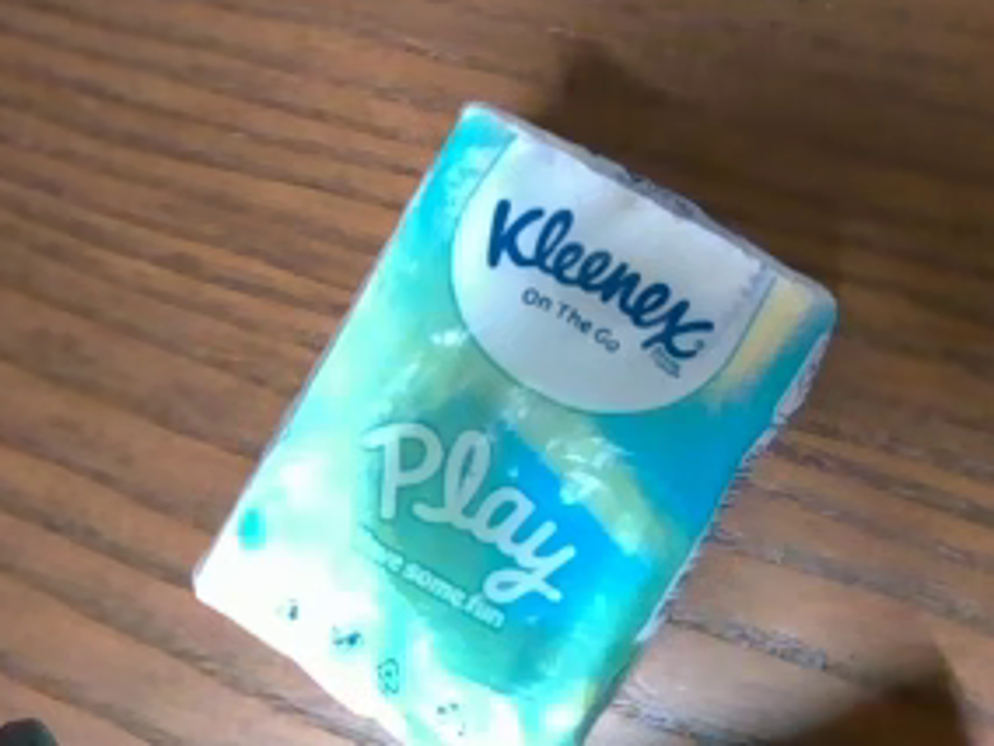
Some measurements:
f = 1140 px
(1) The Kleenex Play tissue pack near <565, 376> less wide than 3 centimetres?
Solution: nope
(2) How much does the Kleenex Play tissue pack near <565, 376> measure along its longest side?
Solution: 7.2 centimetres
